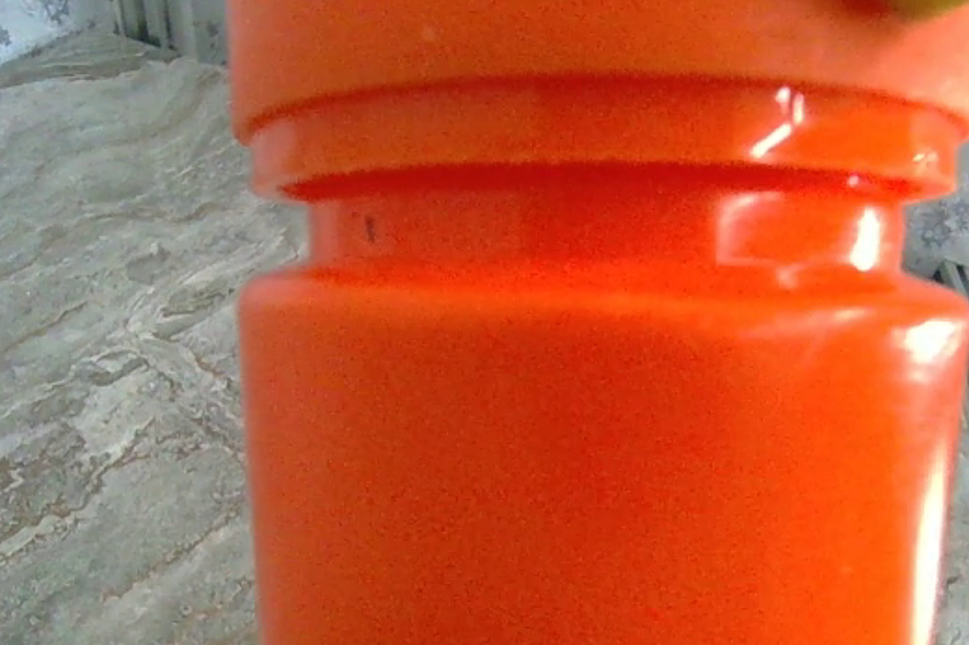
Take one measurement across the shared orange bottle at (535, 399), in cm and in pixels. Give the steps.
Real span ≈ 5.2 cm
Endpoints: (248, 399), (960, 399)
Span in the image = 960 − 248 = 712 px
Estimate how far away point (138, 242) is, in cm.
41.4
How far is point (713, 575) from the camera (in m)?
0.047
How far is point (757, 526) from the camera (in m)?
0.047
